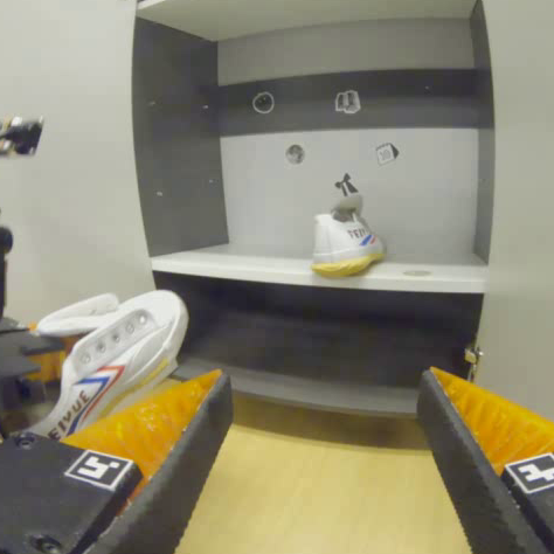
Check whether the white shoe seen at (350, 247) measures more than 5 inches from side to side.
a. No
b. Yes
a. No
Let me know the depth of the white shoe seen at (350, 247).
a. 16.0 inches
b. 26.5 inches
a. 16.0 inches
